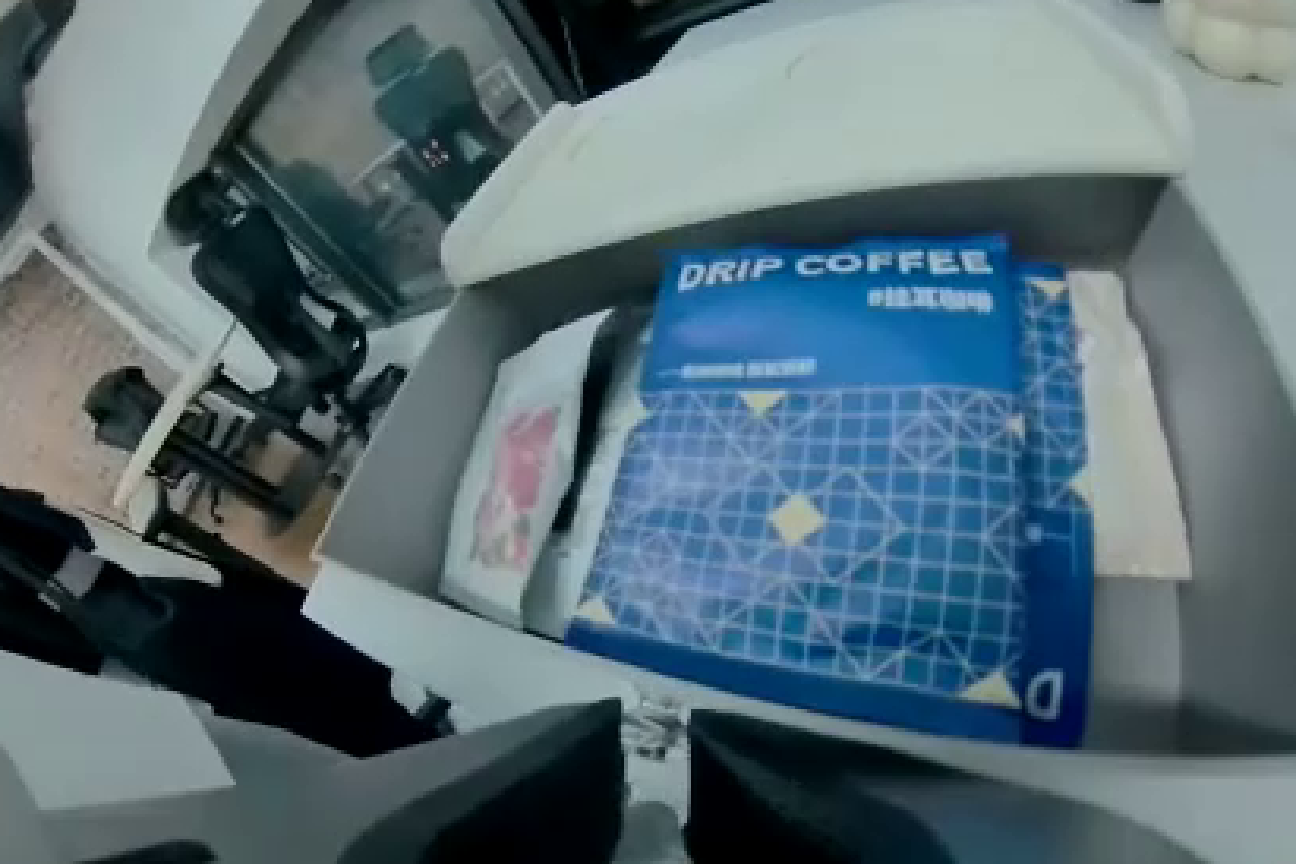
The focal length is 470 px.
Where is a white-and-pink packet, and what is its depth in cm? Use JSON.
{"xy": [521, 496], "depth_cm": 15.5}
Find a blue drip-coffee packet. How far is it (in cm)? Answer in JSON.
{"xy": [843, 477], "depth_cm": 10.1}
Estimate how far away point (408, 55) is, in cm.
107.4
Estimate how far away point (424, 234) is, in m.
1.806
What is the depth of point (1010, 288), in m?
0.098
